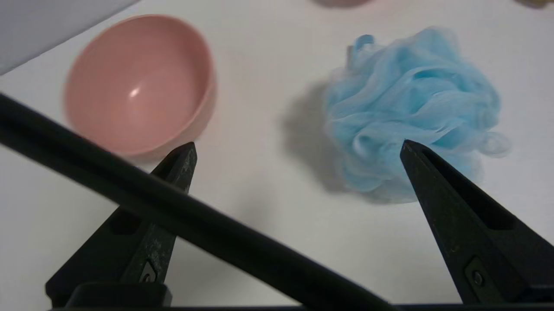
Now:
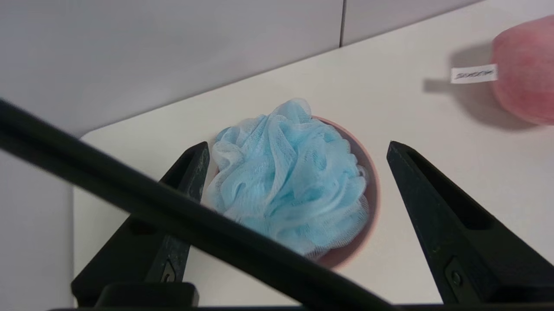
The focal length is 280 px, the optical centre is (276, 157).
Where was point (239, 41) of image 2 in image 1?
out of view
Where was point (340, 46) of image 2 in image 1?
out of view
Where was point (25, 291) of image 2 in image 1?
out of view
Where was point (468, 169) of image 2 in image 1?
[323, 48]
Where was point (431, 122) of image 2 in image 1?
[288, 16]
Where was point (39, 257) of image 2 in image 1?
out of view
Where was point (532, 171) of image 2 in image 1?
[374, 38]
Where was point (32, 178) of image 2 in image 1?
out of view
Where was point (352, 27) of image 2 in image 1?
out of view
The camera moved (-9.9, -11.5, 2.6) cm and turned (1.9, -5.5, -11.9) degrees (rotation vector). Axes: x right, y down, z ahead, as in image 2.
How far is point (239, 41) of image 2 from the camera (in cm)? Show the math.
In image 1: out of view, so can't triangulate
Estimated depth ≈ 32.5 cm
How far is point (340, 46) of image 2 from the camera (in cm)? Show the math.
In image 1: out of view, so can't triangulate
Estimated depth ≈ 38.4 cm
